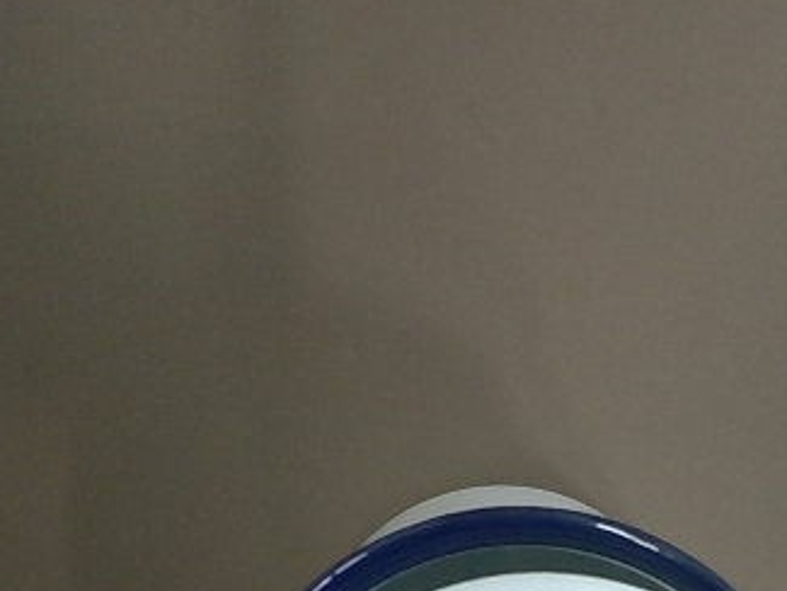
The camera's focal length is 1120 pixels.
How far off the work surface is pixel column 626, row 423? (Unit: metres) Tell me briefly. It's 0.000 meters up.
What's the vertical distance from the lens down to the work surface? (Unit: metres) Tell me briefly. The camera is at 0.296 meters.
